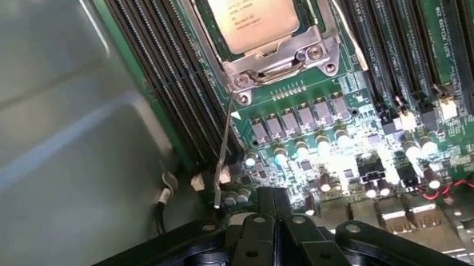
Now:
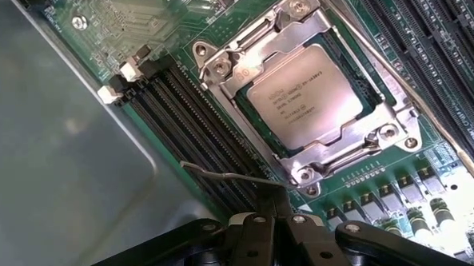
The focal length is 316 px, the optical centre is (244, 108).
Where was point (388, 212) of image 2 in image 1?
[301, 126]
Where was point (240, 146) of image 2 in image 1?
[190, 47]
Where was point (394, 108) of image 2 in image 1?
[323, 34]
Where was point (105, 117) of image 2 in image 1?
out of view
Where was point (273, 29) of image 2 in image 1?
out of view
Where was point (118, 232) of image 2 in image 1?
[66, 87]
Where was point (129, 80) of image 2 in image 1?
out of view
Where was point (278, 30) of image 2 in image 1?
out of view
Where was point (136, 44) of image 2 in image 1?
out of view
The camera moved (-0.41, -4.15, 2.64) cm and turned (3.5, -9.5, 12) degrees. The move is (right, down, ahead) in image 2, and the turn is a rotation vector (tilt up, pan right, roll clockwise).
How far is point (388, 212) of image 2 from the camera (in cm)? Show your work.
In image 1: (301, 126)
Lens distortion: small
With the camera's turn undone = (301, 126) rotated by (-3.5, 9.5, -12) degrees = (362, 128)
Shift in y = 128 - 212 = -84 px
Pixels from centre = 128 - 108 = 20 px
Depth = (focal length × move down - pixels from centre × move ahead) / shift = (316 × (-4.15) - 20 × 2.64) / (-84) = (-1311.4 - 52.8) / (-84) = -1364.2 / (-84) = 16.2 cm
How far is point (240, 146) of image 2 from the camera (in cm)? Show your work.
In image 1: (190, 47)
Lens distortion: small
With the camera's turn undone = (190, 47) rotated by (-3.5, 9.5, -12) degrees = (234, 74)
Shift in y = 74 - 146 = -72 px
Pixels from centre = 74 - 108 = -34 px
Depth = (focal length × move down - pixels from centre × move ahead) / shift = (316 × (-4.15) - (-34) × 2.64) / (-72) = (-1311.4 - (-89.76)) / (-72) = -1221.64 / (-72) = 17.0 cm
